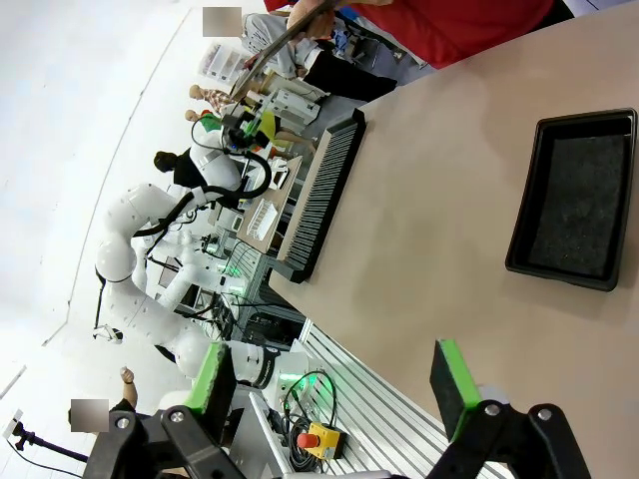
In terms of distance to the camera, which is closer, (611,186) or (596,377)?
(596,377)

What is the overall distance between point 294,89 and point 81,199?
10.975 feet

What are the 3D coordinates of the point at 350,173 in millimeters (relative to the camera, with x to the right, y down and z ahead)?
(76, -188, 897)

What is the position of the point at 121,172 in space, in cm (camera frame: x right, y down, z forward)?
(-274.0, -102.7, 433.4)

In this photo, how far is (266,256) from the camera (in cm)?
210.3

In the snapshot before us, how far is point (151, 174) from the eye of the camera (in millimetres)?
4527

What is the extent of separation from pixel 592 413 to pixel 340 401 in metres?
0.698

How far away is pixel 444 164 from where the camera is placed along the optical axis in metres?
0.563

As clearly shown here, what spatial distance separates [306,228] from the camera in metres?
0.979

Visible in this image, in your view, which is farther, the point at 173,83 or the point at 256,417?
the point at 173,83

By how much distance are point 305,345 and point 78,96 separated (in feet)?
16.005

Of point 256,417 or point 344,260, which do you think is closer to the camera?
point 344,260

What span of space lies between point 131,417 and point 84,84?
542.6 centimetres

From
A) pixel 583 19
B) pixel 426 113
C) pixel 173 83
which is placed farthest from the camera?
pixel 173 83

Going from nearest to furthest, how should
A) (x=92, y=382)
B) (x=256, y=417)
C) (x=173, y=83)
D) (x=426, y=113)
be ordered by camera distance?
(x=426, y=113)
(x=256, y=417)
(x=92, y=382)
(x=173, y=83)

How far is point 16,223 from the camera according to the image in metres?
3.705

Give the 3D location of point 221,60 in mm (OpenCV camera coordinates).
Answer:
(-1379, -2575, 4369)

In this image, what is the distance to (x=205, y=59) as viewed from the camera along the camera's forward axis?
4.319 metres

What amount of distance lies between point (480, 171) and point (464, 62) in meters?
0.271

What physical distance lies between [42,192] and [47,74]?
168.3 centimetres

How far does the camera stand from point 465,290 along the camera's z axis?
437 millimetres

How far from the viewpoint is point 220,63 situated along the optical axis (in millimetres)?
4385

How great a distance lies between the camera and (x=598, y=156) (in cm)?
29.3
